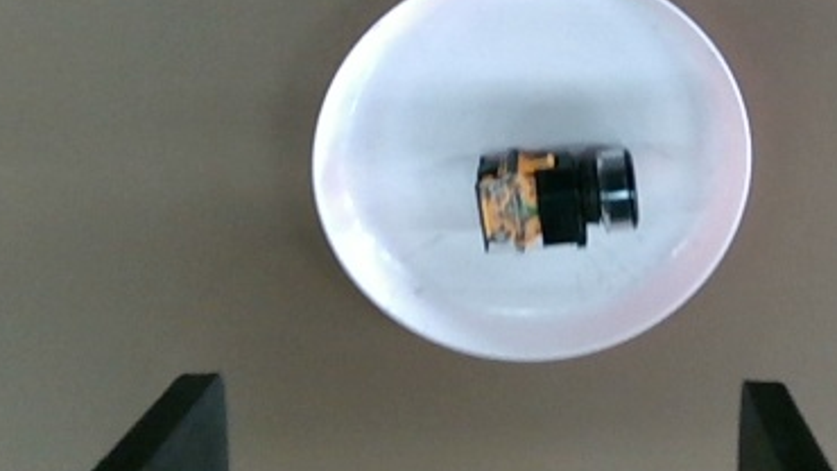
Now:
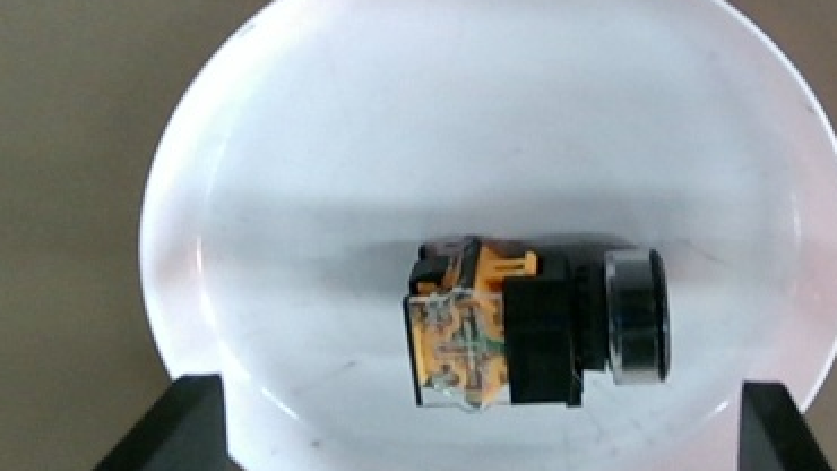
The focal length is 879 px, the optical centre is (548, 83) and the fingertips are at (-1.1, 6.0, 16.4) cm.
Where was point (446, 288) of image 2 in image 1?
[500, 177]
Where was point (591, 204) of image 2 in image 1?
[584, 123]
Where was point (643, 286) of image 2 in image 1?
[620, 171]
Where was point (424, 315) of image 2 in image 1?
[488, 194]
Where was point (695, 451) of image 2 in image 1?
[658, 281]
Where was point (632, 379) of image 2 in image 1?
[616, 228]
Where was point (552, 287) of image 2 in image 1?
[564, 174]
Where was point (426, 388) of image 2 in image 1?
[490, 240]
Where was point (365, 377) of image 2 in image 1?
[448, 244]
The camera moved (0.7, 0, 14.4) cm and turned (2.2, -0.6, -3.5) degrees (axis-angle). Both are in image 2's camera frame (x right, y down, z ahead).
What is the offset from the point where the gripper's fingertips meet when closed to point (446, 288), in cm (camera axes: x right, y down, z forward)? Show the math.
Same point in image 1: (500, 177)
Lens distortion: small
Without the rotation = (500, 177) rotated by (-2.2, 0.6, 3.5) degrees = (502, 208)
Disparity in y = 208 - 288 = -80 px
Pixels from centre = 208 - 83 = 125 px
Depth = (focal length * move down - pixels from centre * move ahead) / disparity = (879 * 0 - 125 * 14.4) / (-80) = (0 - 1800) / (-80) = -1800 / (-80) = 22.5 cm
Right of the camera = (x - centre x) * depth / focal length = (446 - 548) * 22.5 / 879 = -2.6 cm
Down from the camera = (y - centre y) * depth / focal length = (288 - 83) * 22.5 / 879 = 5.2 cm
Offset = (right, down, depth) - fingertips = (-2.6, 5.2, 22.5) - (-1.1, 6.0, 16.4) = (-1.5, -0.8, 6.1) cm
If I closed now, would that point be between the fingertips? no
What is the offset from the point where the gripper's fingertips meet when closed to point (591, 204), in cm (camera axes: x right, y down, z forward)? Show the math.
Same point in image 1: (584, 123)
Lens distortion: small
Without the rotation = (584, 123) rotated by (-2.2, 0.6, 3.5) degrees = (590, 159)
Disparity in y = 159 - 204 = -45 px
Pixels from centre = 159 - 83 = 76 px
Depth = (focal length * move down - pixels from centre * move ahead) / disparity = (879 * 0 - 76 * 14.4) / (-45) = (0 - 1094.4) / (-45) = -1094.4 / (-45) = 24.3 cm
Right of the camera = (x - centre x) * depth / focal length = (591 - 548) * 24.3 / 879 = 1.2 cm
Down from the camera = (y - centre y) * depth / focal length = (204 - 83) * 24.3 / 879 = 3.3 cm
Offset = (right, down, depth) - fingertips = (1.2, 3.3, 24.3) - (-1.1, 6.0, 16.4) = (2.3, -2.7, 7.9) cm
If I closed now, would that point be between the fingertips? no
